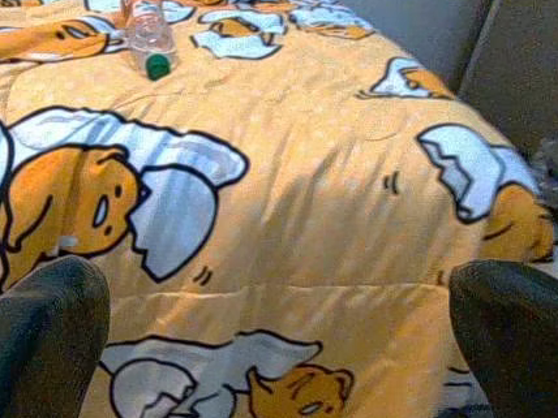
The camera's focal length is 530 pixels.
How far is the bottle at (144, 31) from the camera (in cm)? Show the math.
Actual size ≈ 5.2 cm
Endpoints: (126, 37), (168, 25)
Size in pixels = √((168 - 126)² + (37 - 25)²) = 44 px
Depth = focal length × actual size / size in pixels = 530 × 5.2 / 44 = 62.6 cm
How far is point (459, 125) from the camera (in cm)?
58.9
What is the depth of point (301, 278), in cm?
53.2
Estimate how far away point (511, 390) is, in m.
0.09
